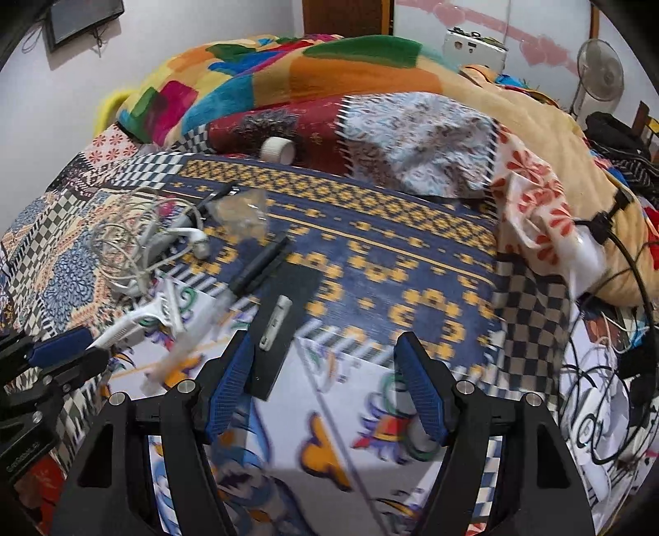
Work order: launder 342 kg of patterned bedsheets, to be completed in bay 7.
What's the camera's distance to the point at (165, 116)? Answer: About 14.9 in.
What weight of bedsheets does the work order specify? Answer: 342 kg
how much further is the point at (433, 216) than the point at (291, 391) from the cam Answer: About 2.1 in.
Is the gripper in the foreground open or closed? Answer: The gripper is open.
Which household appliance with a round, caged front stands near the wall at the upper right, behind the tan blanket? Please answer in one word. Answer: Fan
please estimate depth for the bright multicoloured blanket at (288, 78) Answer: About 9.5 in.
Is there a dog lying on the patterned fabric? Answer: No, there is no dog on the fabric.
